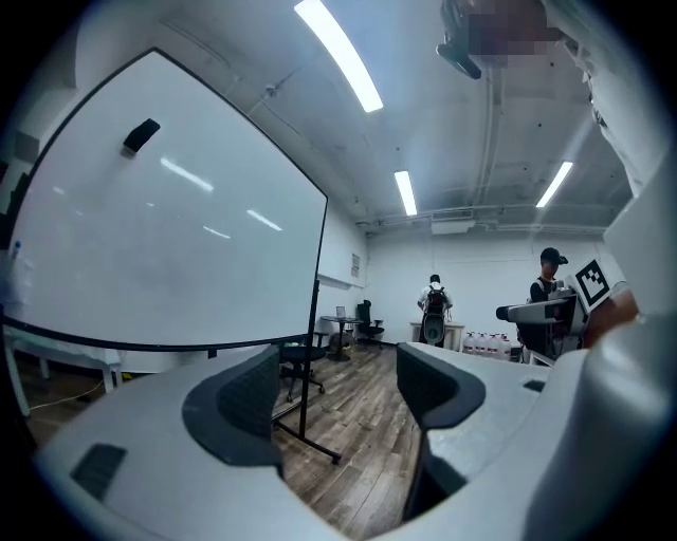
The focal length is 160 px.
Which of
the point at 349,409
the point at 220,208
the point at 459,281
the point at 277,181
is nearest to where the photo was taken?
the point at 220,208

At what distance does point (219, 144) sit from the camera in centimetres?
41.7

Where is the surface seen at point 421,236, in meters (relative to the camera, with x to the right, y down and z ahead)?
(2.369, -0.979, 4.343)

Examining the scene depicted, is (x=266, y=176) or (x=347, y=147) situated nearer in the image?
(x=266, y=176)

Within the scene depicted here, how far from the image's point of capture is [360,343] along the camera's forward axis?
4074 mm

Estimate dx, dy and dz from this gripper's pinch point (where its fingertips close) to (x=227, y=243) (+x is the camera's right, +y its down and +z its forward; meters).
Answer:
(-0.412, -0.147, 0.391)

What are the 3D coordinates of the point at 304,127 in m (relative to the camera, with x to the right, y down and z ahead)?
(-0.547, -2.136, 1.893)

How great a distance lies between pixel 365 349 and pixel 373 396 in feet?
6.83

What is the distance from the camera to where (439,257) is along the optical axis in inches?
156.69

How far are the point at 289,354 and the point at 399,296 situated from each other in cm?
350.0

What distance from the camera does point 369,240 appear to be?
16.939 feet

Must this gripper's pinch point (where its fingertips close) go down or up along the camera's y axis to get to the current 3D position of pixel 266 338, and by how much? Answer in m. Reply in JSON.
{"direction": "down", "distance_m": 0.253}

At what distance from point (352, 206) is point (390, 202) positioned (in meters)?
0.93

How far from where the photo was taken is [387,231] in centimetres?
491.4

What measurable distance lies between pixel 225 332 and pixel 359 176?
10.871ft

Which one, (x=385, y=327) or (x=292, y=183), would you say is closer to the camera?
(x=292, y=183)

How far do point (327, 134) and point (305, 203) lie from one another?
6.840 ft

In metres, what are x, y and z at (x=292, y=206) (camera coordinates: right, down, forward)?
(-0.252, -0.329, 0.784)

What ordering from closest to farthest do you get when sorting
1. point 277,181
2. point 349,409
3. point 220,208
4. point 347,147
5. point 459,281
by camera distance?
point 220,208
point 277,181
point 349,409
point 347,147
point 459,281

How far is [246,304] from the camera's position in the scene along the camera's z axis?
0.57m

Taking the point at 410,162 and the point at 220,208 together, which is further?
the point at 410,162

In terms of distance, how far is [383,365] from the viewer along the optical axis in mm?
2655

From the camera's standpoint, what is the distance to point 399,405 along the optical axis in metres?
1.40

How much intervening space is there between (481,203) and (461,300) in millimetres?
2487

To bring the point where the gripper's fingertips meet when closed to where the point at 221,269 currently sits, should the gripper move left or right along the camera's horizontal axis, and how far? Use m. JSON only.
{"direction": "left", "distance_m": 0.421}

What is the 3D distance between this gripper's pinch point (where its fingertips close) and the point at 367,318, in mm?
4465

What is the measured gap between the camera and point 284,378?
5.829 ft
